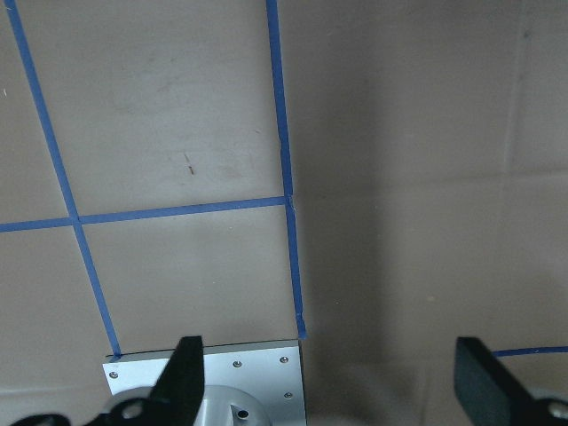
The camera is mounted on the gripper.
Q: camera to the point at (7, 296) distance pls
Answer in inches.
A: around 19.3 inches
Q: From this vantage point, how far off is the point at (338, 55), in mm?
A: around 402 millimeters
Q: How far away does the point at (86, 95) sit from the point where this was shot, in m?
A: around 0.409 meters
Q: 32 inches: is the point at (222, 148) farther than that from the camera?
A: no
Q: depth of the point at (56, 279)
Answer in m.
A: around 0.483 meters
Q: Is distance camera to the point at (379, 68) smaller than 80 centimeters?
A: yes
